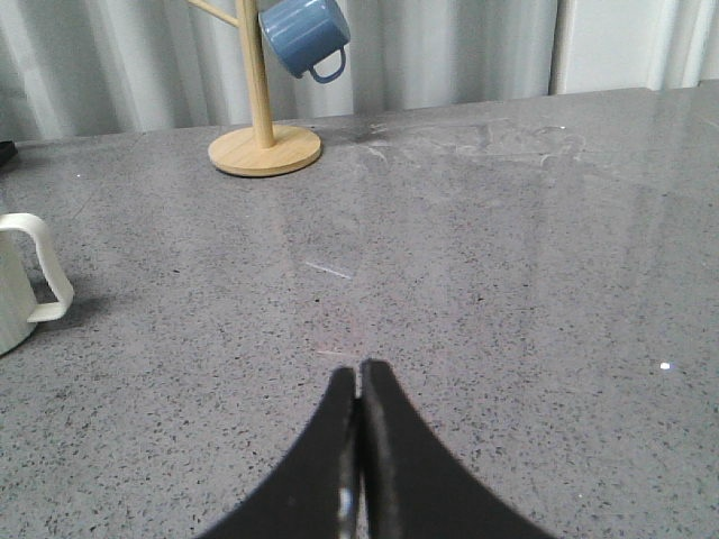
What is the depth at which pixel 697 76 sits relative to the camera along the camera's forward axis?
733 millimetres

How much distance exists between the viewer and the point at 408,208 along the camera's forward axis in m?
0.50

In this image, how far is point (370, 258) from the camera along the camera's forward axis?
0.43 meters

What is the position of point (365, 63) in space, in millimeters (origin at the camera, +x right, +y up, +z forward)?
(13, 255, 732)

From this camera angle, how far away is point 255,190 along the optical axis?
55.5 centimetres

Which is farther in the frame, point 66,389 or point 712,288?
point 712,288

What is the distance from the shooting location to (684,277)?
38.7 centimetres

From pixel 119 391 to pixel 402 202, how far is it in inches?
11.43

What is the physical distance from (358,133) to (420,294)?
343 mm

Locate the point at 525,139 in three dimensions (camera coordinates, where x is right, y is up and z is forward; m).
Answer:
(0.190, 0.131, 0.622)

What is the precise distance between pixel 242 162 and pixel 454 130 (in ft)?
0.83

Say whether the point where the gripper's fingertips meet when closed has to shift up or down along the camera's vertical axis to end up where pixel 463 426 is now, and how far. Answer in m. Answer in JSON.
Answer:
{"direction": "down", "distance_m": 0.057}

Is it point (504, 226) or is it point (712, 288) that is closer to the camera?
point (712, 288)

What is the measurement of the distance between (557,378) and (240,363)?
18.7cm

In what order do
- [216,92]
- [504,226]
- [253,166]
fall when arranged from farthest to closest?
[216,92] → [253,166] → [504,226]

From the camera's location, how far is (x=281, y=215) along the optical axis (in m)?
0.51

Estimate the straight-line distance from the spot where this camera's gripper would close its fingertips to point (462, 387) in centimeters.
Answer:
20.8

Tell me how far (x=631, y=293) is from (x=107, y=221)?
1.459 feet

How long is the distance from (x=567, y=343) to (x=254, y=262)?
0.24 metres

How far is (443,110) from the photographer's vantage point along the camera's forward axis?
729 millimetres

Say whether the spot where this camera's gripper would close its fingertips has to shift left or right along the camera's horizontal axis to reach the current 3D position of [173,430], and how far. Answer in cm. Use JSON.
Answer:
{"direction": "left", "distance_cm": 10.1}

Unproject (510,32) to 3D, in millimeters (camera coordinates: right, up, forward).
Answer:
(200, 291, 721)

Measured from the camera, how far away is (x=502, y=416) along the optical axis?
29.4 cm

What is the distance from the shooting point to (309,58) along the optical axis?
54.1 cm

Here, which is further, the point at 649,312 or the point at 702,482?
the point at 649,312

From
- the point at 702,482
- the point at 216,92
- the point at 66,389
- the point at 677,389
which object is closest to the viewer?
the point at 702,482

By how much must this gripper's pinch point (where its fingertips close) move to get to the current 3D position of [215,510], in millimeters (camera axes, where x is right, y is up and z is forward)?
(-68, -86, 142)
